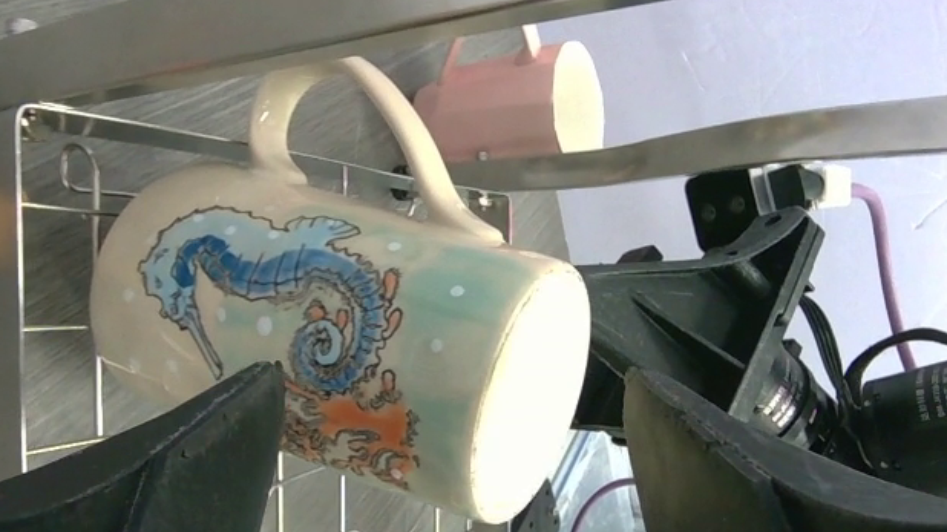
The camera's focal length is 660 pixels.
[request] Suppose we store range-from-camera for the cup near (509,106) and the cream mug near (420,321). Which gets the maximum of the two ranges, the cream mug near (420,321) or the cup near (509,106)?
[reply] the cup
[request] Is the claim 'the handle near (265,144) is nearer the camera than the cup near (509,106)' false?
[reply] no
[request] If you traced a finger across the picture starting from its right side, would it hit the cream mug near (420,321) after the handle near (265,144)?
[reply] no
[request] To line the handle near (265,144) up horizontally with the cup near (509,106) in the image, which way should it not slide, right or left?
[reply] left
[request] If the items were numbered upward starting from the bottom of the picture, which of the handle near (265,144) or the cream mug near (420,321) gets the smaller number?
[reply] the cream mug
